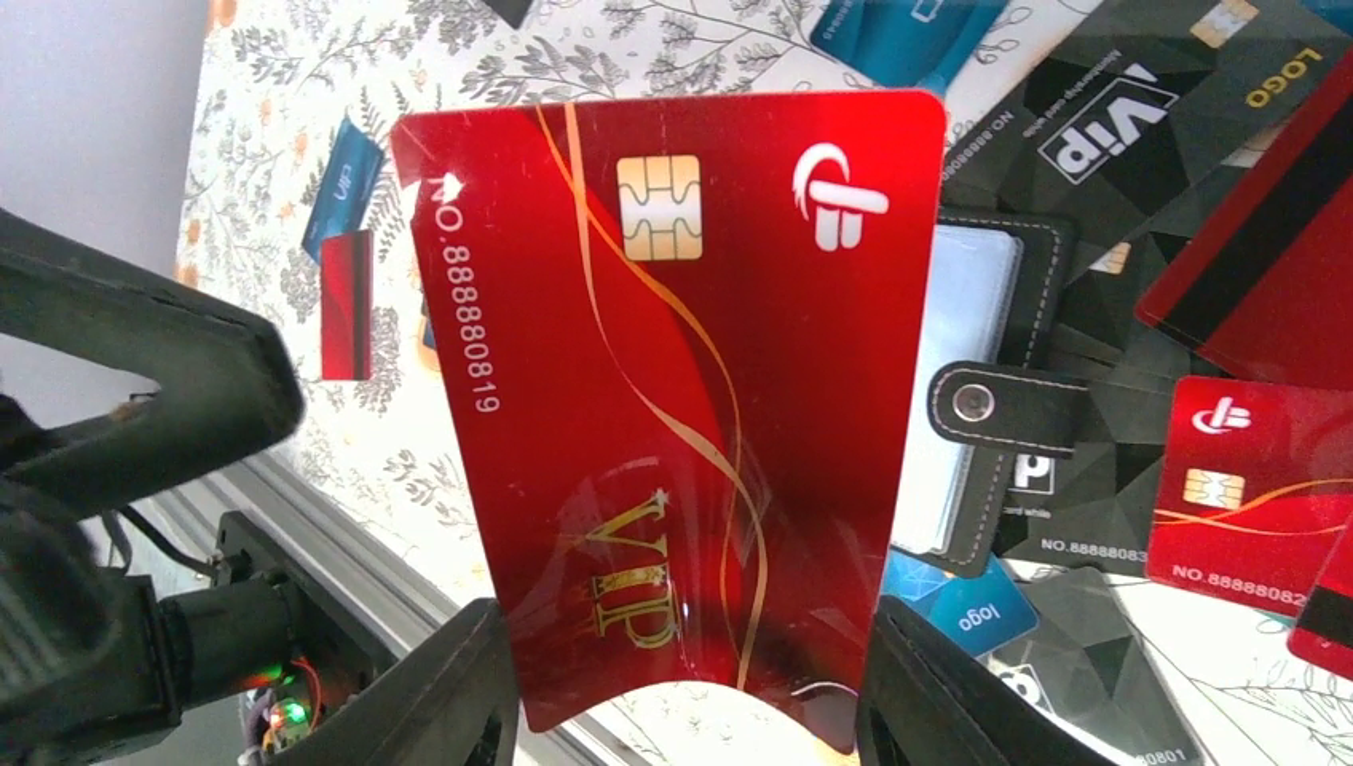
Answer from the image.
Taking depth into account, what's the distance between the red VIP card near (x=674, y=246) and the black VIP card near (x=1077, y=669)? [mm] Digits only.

182

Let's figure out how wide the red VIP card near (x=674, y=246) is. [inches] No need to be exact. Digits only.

2

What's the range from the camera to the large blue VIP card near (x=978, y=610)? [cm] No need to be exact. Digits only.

20

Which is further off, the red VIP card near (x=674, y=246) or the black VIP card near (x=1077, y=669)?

black VIP card

